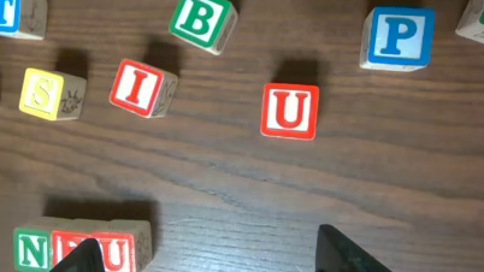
1. How much is the width of the yellow cube at (53, 89), in millimeters? Number only.
39
2. Is the red-edged cube at (291, 100)'s width under 60 mm?
Yes
3. Is the red-edged cube at (291, 100) or the yellow cube at (53, 89) the nearer one?
red-edged cube
4. How far is the red-edged cube at (291, 100) located from the yellow cube at (53, 89), in millimeters? Number only.
153
